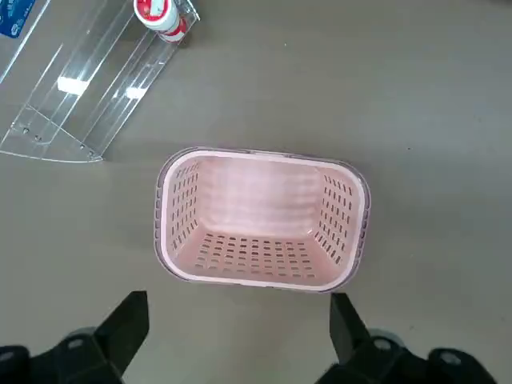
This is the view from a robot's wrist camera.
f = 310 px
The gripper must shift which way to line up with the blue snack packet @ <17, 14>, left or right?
left

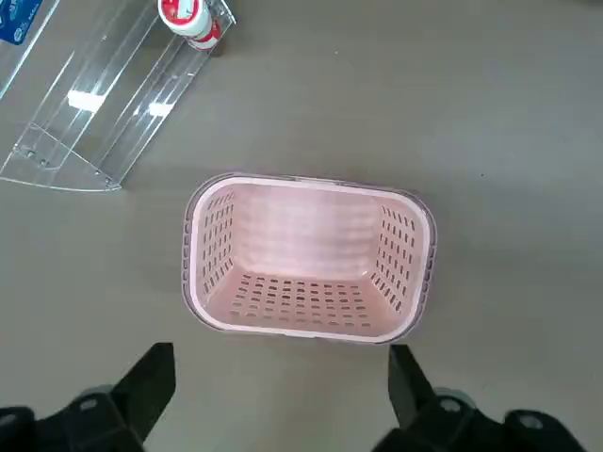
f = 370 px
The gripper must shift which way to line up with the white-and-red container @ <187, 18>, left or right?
left

